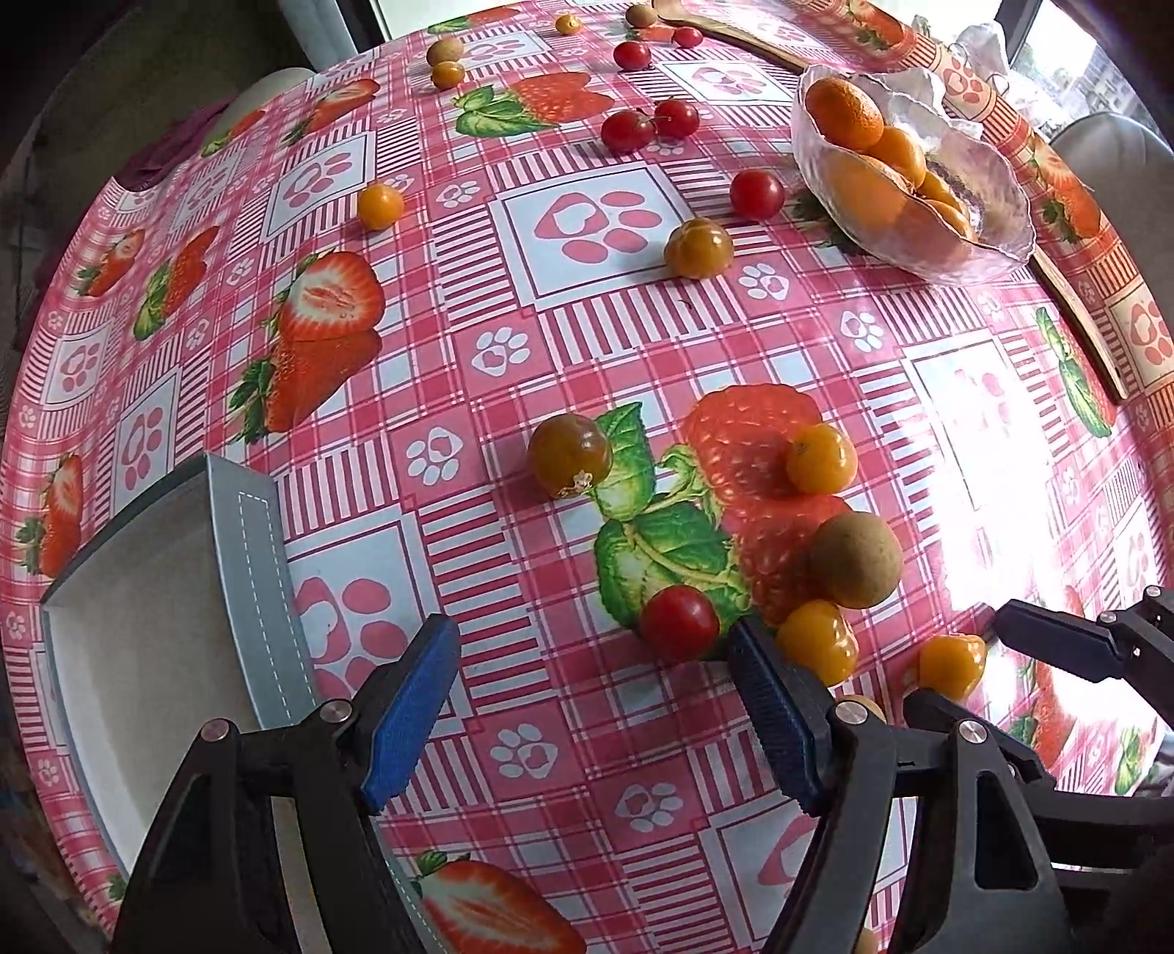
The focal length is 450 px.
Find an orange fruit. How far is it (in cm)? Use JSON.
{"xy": [818, 639], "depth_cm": 10.0}
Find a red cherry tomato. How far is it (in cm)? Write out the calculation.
Pixel: (679, 621)
Edge pixels: (649, 647), (710, 602)
Apparent size = √((710 - 649)² + (647 - 602)²) = 76 px
Actual size ≈ 1.9 cm
Depth = focal length · actual size / apparent size = 450 · 1.9 / 76 = 11.2 cm
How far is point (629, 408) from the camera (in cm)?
13.6
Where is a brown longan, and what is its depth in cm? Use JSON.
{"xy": [855, 559], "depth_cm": 10.2}
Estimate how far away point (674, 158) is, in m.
0.162
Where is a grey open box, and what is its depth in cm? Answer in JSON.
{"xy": [249, 558], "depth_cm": 10.8}
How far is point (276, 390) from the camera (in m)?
0.146
